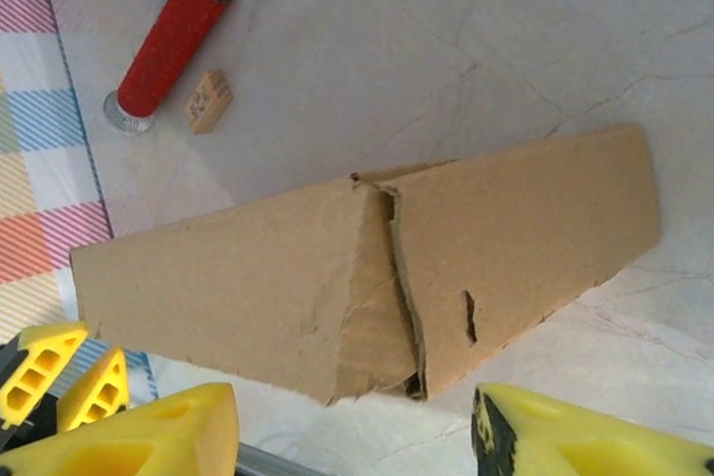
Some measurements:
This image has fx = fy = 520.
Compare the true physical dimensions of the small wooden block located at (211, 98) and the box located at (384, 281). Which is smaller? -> small wooden block
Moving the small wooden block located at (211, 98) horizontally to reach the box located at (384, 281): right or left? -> right
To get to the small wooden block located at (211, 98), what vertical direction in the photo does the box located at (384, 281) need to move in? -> up
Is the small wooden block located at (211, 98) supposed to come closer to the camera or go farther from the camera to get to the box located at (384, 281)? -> closer
